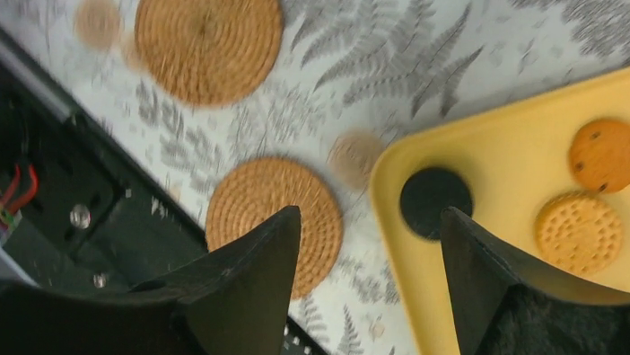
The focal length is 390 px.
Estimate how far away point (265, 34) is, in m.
0.257
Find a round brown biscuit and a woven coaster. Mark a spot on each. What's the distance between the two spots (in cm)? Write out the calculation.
Round brown biscuit: pixel (607, 145), depth ≈ 22.7 cm
Woven coaster: pixel (207, 17), depth ≈ 26.1 cm
Gap across the image ≈ 26.5 cm
Depth gap = 26.1 - 22.7 = 3.4 cm
Distance = sqrt(gap across the image^2 + depth gap^2) = sqrt(26.5^2 + 3.4^2) = 26.7 cm
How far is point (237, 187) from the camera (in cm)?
26.9
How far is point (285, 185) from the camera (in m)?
0.263
